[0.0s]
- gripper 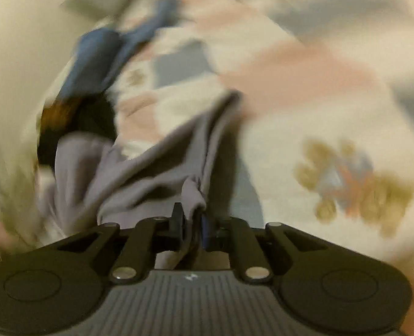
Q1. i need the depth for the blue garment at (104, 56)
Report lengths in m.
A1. 0.458m or so.

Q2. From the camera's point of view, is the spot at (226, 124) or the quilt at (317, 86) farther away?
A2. That's the spot at (226, 124).

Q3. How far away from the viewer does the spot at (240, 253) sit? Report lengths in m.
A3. 0.070m.

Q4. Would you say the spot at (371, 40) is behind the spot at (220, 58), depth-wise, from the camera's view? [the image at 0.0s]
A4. No

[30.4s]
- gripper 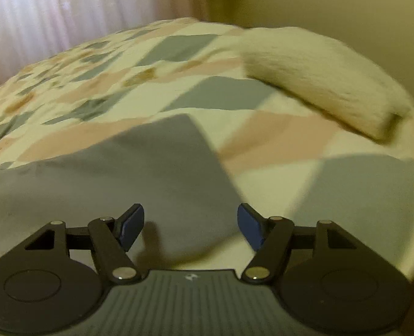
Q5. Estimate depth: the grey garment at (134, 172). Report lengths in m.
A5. The depth is 0.191m.

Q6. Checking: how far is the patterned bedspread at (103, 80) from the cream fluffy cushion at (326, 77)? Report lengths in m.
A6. Roughly 0.487m in a straight line.

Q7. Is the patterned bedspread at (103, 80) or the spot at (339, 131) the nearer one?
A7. Pretty sure it's the spot at (339, 131).

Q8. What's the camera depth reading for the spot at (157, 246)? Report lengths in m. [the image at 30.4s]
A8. Around 0.134m.

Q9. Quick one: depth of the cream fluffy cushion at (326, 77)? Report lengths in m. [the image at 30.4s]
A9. The camera is 0.241m from the cream fluffy cushion at (326, 77).

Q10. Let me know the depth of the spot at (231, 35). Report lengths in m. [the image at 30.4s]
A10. Somewhere near 0.542m.

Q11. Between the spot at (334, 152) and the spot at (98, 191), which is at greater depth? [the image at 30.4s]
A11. It's the spot at (334, 152).

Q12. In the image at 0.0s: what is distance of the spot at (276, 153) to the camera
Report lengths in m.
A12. Estimated at 0.145m.

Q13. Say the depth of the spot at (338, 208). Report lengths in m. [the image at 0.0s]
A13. 0.104m.

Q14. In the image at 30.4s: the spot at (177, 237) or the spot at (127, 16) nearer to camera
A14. Looks like the spot at (177, 237).

